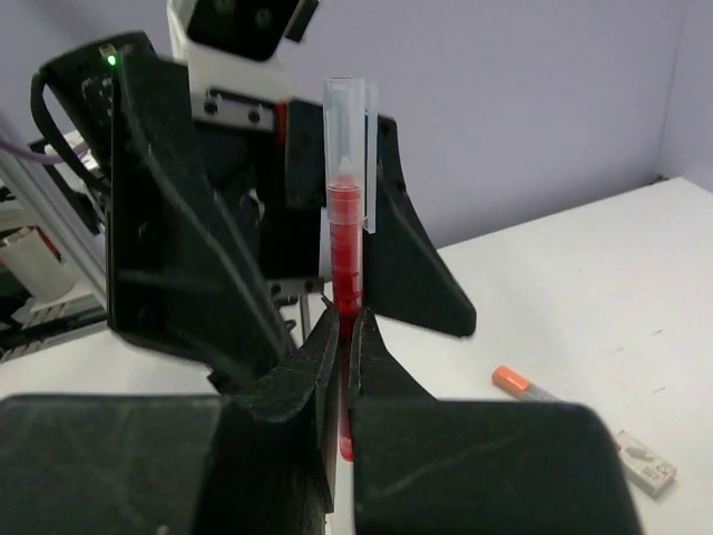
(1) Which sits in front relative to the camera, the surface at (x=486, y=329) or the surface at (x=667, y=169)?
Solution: The surface at (x=486, y=329).
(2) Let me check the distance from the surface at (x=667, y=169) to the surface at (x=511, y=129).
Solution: About 32.8 centimeters.
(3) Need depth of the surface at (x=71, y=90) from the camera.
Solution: About 21.9 centimeters.
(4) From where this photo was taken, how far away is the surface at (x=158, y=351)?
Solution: About 14.5 centimeters.
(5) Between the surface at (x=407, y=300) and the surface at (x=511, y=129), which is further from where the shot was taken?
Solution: The surface at (x=511, y=129).
